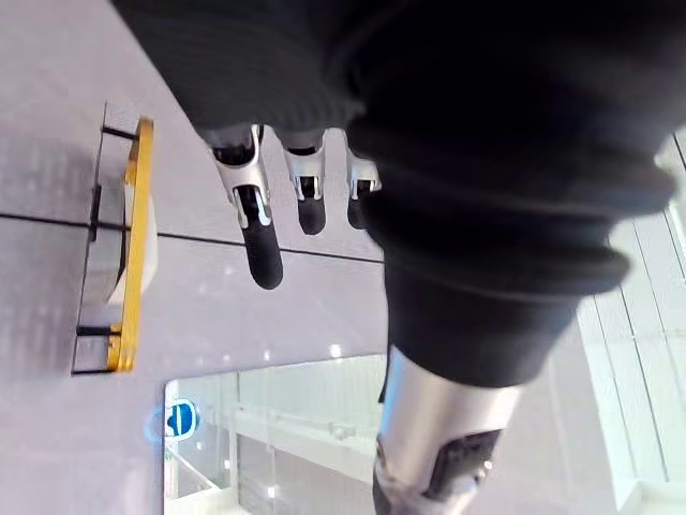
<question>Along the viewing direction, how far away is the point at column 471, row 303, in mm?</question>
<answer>~62 millimetres</answer>
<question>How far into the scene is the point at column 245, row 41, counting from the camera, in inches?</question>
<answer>~2.4 inches</answer>
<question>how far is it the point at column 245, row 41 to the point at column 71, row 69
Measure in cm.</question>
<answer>~53.6 centimetres</answer>
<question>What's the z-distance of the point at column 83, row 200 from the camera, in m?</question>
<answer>~0.392 metres</answer>
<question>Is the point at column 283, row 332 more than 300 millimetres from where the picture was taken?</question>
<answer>yes</answer>
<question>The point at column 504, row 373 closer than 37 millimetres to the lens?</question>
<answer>no</answer>
